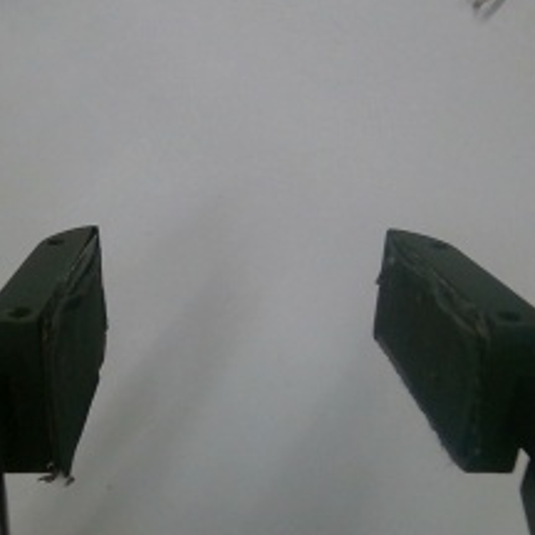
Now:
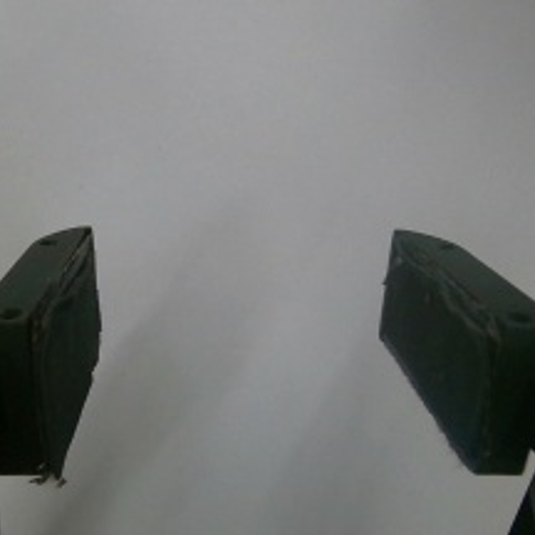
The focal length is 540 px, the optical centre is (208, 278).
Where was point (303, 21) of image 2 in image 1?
[351, 73]
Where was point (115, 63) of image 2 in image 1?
[177, 115]
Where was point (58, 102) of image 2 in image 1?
[126, 154]
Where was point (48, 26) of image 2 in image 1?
[116, 81]
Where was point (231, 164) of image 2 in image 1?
[285, 212]
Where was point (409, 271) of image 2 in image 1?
on the gripper
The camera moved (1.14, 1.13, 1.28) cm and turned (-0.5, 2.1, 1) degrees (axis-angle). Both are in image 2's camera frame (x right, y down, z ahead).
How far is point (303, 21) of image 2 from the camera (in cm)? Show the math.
Same point in image 1: (351, 73)
Lens distortion: small
Corrected for the turn = (351, 73) rotated by (0.5, -2.1, -1) degrees = (327, 67)
Parallax in y = 67 - 21 = 46 px
Pixels from centre = 67 - 278 = -211 px
Depth = (focal length · move down - pixels from centre · move ahead) / parallax = (540 · 1.13 - (-211) · 1.28) / 46 = (610.2 - (-270.08)) / 46 = 880.28 / 46 = 19.1 cm
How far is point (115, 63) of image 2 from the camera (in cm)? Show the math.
Same point in image 1: (177, 115)
Lens distortion: small
Corrected for the turn = (177, 115) rotated by (0.5, -2.1, -1) degrees = (154, 110)
Parallax in y = 110 - 63 = 47 px
Pixels from centre = 110 - 278 = -168 px
Depth = (focal length · move down - pixels from centre · move ahead) / parallax = (540 · 1.13 - (-168) · 1.28) / 47 = (610.2 - (-215.04)) / 47 = 825.24 / 47 = 17.6 cm
